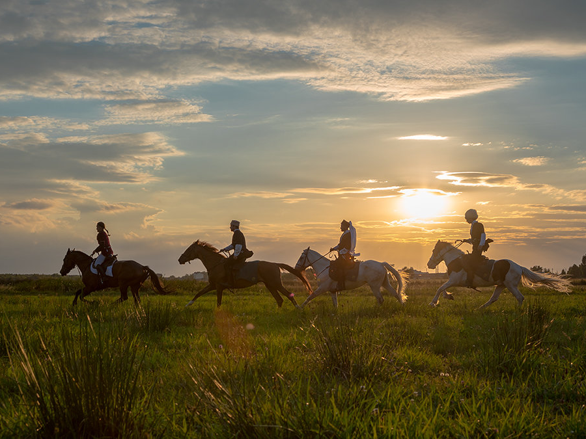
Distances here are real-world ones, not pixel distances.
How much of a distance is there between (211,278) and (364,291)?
20573mm

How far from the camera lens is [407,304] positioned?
16548 millimetres

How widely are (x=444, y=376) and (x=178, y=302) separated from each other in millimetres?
17685

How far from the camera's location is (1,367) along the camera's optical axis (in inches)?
263

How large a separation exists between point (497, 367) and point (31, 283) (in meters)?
38.9

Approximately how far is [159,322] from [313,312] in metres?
4.34

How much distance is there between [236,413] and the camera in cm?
365

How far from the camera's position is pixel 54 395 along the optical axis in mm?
3489

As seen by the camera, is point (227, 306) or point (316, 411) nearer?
point (316, 411)

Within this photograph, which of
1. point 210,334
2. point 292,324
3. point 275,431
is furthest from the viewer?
point 292,324

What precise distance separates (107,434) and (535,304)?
9.86 metres

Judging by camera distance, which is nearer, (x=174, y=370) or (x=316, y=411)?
(x=316, y=411)

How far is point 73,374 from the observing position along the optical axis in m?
3.65

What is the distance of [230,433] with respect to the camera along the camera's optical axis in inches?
144

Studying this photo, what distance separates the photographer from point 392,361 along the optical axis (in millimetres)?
6635

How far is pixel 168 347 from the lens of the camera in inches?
340

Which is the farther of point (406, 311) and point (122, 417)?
point (406, 311)

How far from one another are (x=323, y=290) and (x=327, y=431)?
13.6 m

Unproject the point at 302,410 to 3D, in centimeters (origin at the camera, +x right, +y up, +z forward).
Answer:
(7, -142, 380)

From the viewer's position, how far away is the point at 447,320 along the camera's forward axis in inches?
495

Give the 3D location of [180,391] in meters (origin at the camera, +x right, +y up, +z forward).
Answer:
(-1.13, -1.73, 5.08)

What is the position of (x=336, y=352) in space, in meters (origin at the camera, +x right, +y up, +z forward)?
(0.50, -1.54, 5.92)

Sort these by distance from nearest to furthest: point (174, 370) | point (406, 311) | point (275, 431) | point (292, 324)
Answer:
point (275, 431), point (174, 370), point (292, 324), point (406, 311)
